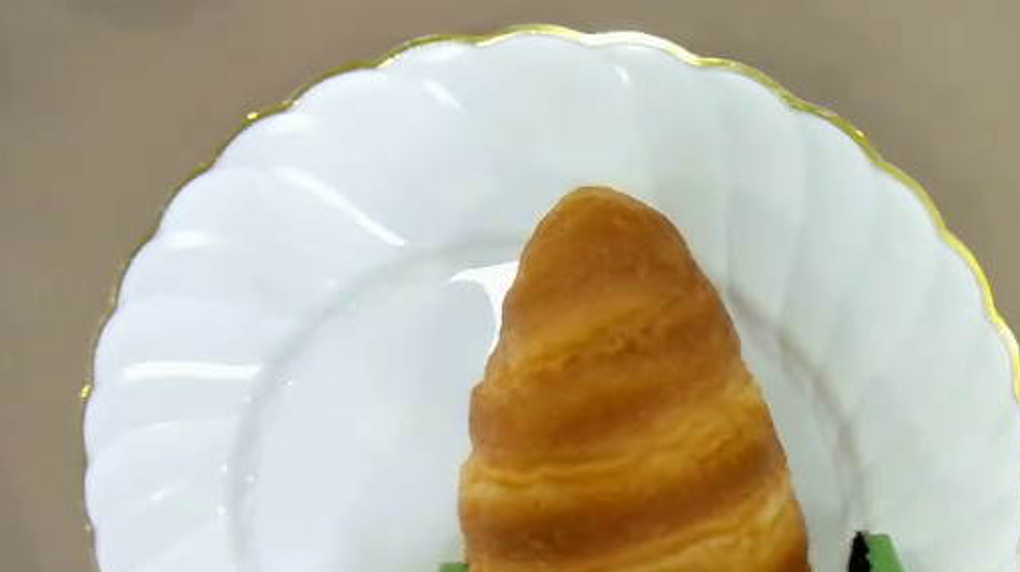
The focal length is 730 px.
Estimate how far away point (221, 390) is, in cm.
14.0
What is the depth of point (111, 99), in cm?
13.2
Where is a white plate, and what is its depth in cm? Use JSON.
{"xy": [294, 350], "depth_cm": 14.0}
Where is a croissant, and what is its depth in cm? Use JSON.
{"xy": [637, 550], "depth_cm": 11.5}
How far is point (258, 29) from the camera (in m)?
0.13
